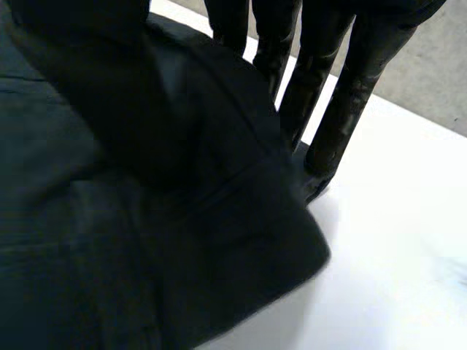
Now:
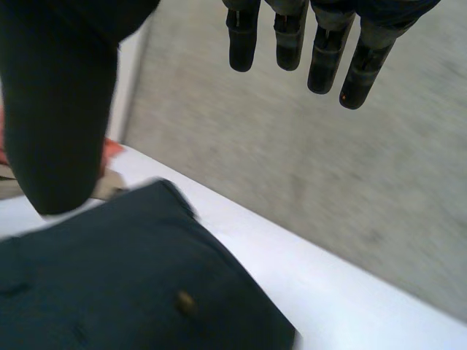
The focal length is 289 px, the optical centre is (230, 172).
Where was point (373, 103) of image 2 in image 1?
out of view
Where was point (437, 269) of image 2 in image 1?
[429, 73]
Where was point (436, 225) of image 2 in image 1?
[441, 19]
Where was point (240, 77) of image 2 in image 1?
out of view
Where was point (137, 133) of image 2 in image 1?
out of view
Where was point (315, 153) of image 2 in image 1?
out of view
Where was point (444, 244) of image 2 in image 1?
[444, 42]
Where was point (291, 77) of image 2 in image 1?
out of view
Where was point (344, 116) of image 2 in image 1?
out of view
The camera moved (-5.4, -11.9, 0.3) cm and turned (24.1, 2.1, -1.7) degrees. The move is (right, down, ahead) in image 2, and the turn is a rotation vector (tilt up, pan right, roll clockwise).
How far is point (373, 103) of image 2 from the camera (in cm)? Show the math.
Same point in image 1: out of view, so can't triangulate
Estimated depth ~ 55.0 cm
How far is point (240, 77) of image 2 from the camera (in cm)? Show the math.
Same point in image 1: out of view, so can't triangulate
Estimated depth ~ 70.4 cm
